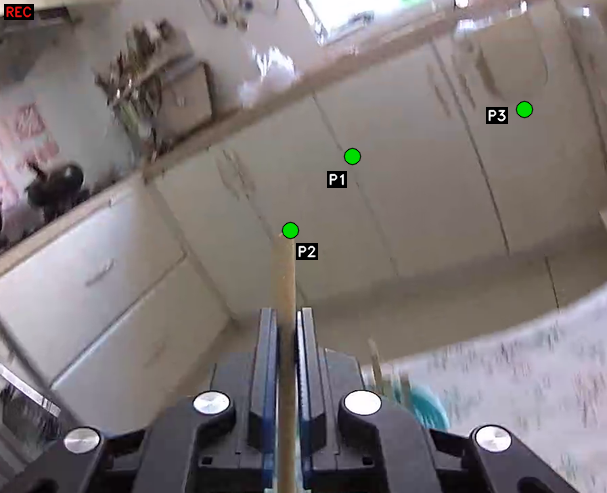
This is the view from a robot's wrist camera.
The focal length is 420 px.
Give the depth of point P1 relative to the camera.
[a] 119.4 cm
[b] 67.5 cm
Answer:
a
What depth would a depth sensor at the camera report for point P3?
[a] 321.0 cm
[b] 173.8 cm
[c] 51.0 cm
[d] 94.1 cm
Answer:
d
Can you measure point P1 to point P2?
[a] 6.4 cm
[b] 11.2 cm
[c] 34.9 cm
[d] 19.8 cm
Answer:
c
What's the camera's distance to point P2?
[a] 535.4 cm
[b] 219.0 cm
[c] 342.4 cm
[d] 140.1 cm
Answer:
d
